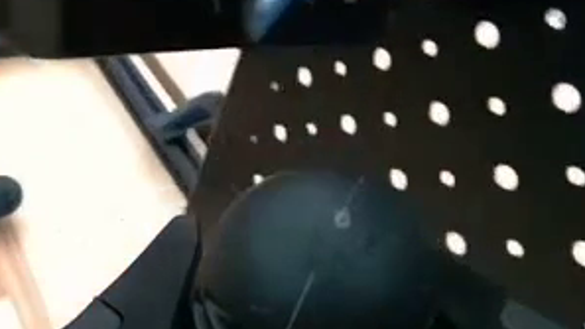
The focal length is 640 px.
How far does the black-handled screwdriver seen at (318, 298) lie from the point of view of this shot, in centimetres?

7.0 cm

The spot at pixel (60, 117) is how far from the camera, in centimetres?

47.6 cm

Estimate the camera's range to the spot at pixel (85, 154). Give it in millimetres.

458 mm

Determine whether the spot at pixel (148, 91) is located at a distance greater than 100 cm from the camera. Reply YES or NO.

NO

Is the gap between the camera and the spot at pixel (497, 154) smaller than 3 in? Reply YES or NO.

NO

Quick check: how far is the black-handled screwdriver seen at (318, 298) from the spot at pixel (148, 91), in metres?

0.458 m

